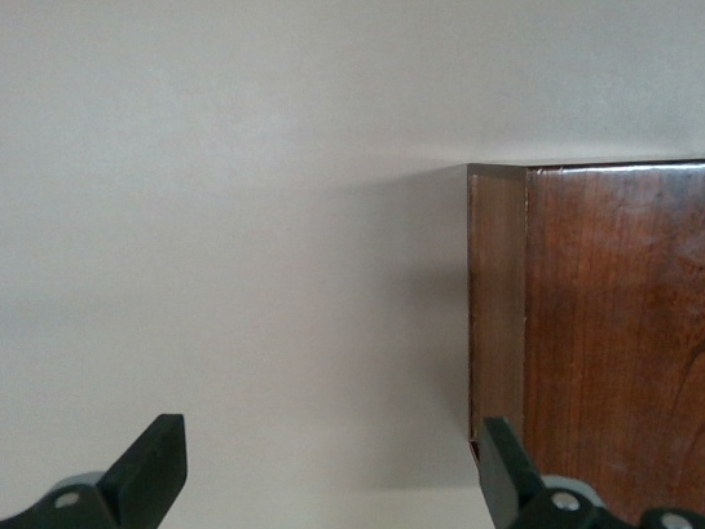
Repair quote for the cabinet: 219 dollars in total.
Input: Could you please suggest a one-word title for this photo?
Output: Woodwork
Input: Estimate depth: the wooden box at (631, 340). Report lengths in cm. No need to be exact. Use a full sentence.
Output: The range from the camera to the wooden box at (631, 340) is 38 cm.
Input: Which is nearer in depth, the surface at (506, 367) or the surface at (175, 387)? Use a full sentence.
Output: Comparing the surface at (506, 367) and the surface at (175, 387), the smaller distance from the camera belongs to the surface at (506, 367).
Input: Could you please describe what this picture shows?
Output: A glossy reddish-brown wooden object, which looks like a box or cabinet, stands against a plain pale surface, with two black gripper fingers at the bottom of the view.
Input: Compute the depth of the surface at (216, 439) in camera coordinates. Report lengths in cm. No need to be exact. Use a full sentence.
Output: The camera's distance to the surface at (216, 439) comes out to 63 cm.
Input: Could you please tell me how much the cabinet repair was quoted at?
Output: 219 dollars
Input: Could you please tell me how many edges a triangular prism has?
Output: A triangular prism has nine edges.
